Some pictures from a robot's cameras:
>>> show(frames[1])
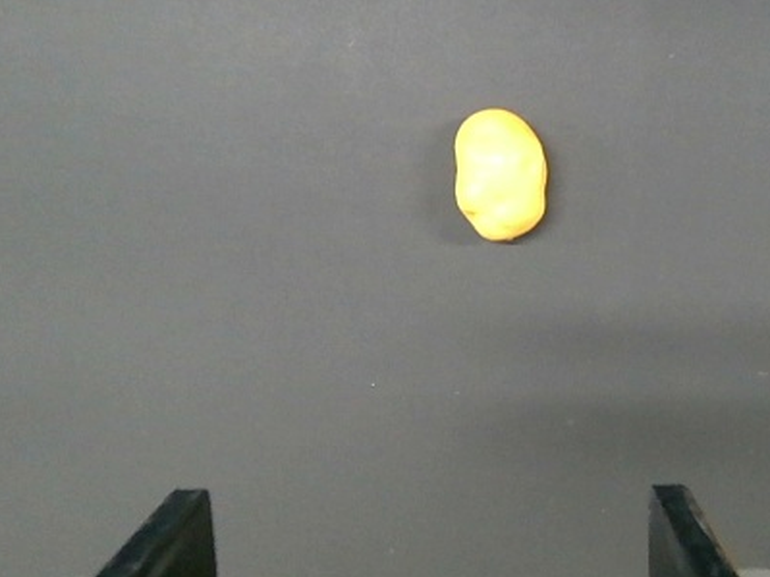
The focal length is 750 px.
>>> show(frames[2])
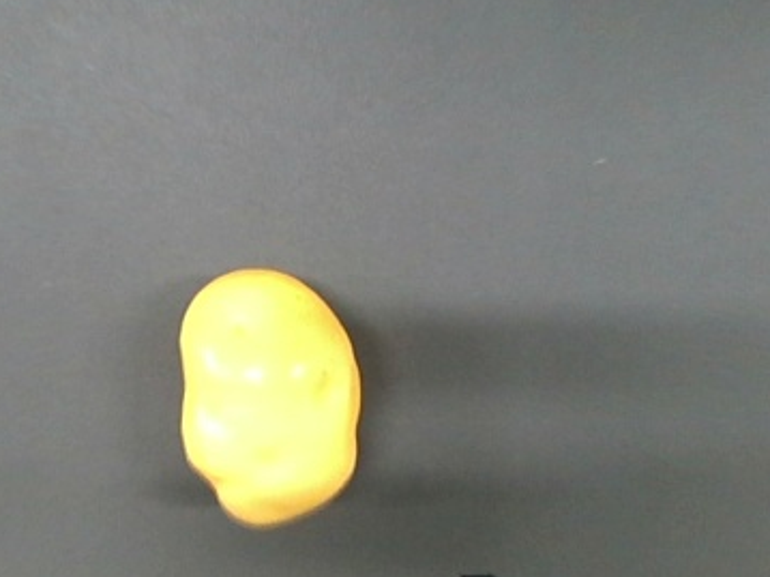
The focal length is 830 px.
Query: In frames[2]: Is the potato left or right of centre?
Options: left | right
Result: left
